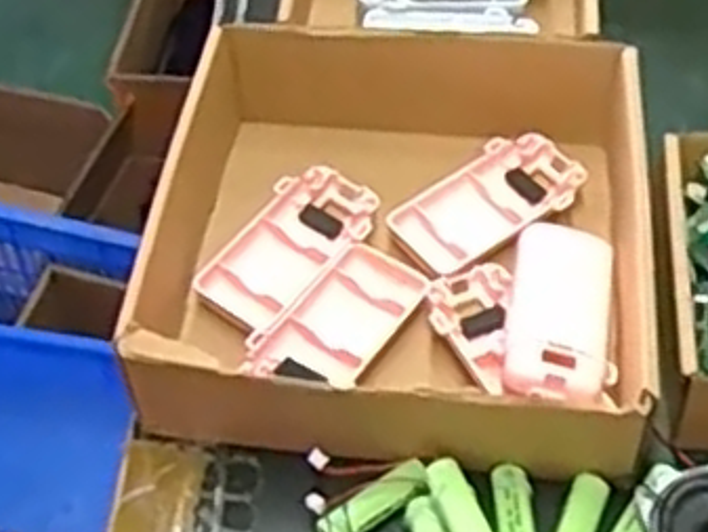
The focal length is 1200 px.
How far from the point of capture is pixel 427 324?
0.540m

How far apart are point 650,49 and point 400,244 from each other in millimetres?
186

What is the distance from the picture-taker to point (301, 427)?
1.584 ft

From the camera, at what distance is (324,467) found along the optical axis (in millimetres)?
491

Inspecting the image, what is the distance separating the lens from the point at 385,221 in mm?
577

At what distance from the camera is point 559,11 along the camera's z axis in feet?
2.231

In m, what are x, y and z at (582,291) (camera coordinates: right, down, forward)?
(0.100, 0.010, 0.542)

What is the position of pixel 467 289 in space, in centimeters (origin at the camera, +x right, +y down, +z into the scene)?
(5.1, 0.9, 55.3)

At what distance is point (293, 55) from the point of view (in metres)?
0.606

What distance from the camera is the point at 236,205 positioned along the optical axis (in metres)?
0.610

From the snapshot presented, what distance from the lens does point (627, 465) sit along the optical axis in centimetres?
48.2

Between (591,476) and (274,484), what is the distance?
0.417 ft

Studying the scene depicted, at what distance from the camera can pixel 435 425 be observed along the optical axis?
477mm

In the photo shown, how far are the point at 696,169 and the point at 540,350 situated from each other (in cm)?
11.5

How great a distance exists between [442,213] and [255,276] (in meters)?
0.095

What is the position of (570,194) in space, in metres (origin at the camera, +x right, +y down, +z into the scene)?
(0.101, -0.035, 0.575)
